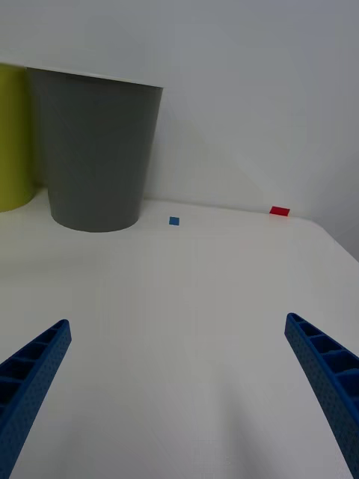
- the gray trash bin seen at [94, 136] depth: 40.7 centimeters.
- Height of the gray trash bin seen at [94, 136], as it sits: 22.3 centimeters.
